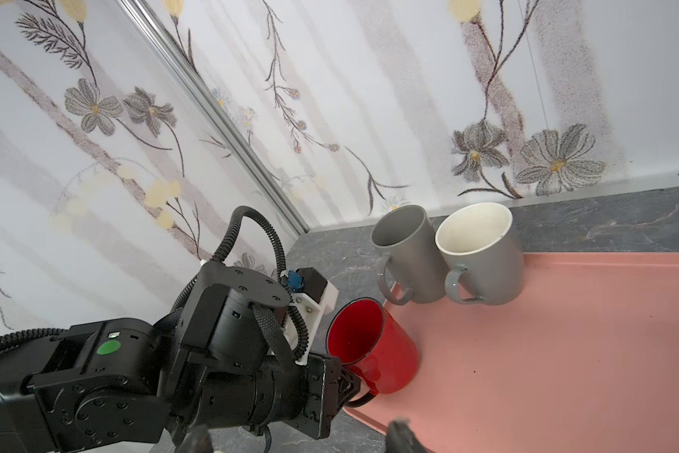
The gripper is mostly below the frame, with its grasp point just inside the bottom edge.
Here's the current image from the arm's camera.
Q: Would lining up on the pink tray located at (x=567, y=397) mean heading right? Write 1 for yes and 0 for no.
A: 1
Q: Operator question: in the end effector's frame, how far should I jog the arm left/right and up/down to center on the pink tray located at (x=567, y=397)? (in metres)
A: right by 0.252 m; down by 0.149 m
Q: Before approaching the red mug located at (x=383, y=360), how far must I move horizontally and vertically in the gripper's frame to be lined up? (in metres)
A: right by 0.101 m; down by 0.165 m
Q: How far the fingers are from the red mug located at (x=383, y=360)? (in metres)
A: 0.286 m
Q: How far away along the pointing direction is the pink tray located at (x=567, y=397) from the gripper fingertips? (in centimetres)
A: 14.5 cm
